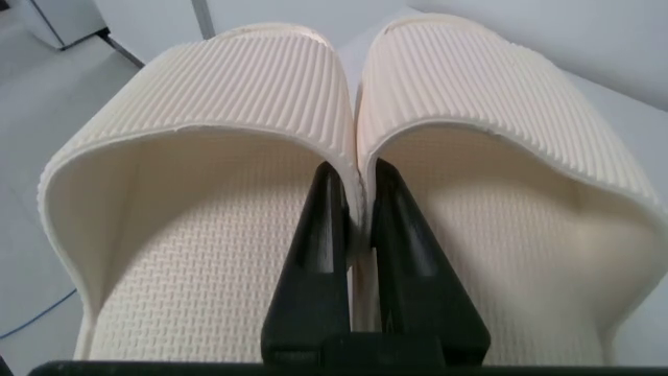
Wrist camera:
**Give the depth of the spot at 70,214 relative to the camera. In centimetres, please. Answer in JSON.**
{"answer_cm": 11.0}

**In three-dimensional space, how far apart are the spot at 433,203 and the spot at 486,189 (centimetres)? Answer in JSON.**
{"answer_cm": 2.4}

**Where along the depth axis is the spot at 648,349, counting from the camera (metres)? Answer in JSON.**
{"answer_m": 0.243}

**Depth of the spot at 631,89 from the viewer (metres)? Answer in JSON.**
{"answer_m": 0.392}

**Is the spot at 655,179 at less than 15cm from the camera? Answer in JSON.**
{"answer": false}

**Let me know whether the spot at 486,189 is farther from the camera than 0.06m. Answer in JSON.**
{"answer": true}

